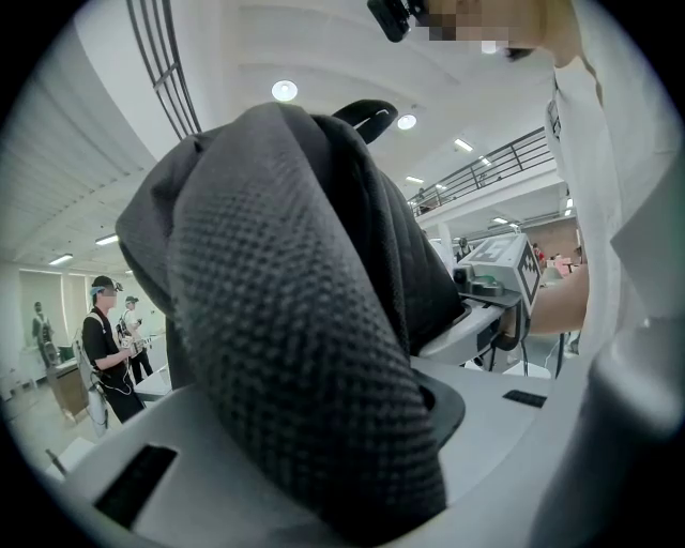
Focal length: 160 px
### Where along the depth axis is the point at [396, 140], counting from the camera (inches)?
Its depth is about 151.9 inches.

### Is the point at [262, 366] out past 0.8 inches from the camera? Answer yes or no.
Yes.

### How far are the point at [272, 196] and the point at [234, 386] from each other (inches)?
About 2.7 inches, straight-line.

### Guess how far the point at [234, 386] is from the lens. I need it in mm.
37 millimeters, roughly.

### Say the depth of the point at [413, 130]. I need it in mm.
The camera is 3365 millimeters from the point at [413, 130].

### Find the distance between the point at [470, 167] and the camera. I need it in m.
The point at [470, 167] sits about 3.277 meters away.

